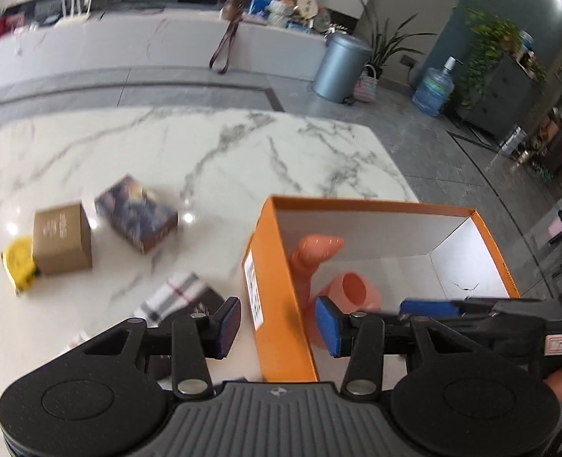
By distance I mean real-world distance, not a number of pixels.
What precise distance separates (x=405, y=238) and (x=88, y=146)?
46.0 centimetres

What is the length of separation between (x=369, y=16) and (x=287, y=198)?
206.7 centimetres

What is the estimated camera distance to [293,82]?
160.8 centimetres

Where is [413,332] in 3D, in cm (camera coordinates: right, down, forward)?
(4.5, 3.4, 8.4)

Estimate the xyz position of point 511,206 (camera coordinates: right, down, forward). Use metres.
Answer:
(1.815, -0.188, 1.720)

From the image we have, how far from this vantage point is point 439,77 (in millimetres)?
1878

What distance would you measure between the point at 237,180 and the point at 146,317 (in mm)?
222

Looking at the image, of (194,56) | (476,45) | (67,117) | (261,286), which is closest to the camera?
(261,286)

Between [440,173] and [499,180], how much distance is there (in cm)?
104.3

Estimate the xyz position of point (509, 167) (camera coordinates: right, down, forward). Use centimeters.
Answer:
(249.5, -68.3, 235.0)

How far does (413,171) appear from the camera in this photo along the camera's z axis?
1.384 metres

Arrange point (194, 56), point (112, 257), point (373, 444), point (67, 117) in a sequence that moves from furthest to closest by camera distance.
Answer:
point (194, 56), point (67, 117), point (112, 257), point (373, 444)

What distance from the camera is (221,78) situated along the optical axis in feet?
4.553

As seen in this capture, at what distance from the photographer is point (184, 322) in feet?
0.303

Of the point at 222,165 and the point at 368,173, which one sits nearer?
the point at 222,165

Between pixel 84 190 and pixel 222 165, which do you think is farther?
pixel 222 165

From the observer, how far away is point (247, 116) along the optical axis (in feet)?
1.597

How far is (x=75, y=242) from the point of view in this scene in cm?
21.7

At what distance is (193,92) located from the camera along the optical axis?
123.1 centimetres

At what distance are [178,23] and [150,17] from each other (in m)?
0.159

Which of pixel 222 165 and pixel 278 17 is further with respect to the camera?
pixel 278 17

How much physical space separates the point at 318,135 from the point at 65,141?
44.2 cm

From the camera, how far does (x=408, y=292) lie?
0.353 meters
